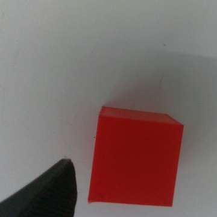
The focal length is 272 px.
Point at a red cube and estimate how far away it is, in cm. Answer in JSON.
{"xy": [135, 155], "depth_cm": 14.9}
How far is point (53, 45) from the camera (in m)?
0.19
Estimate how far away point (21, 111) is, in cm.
19.0
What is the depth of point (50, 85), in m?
0.19
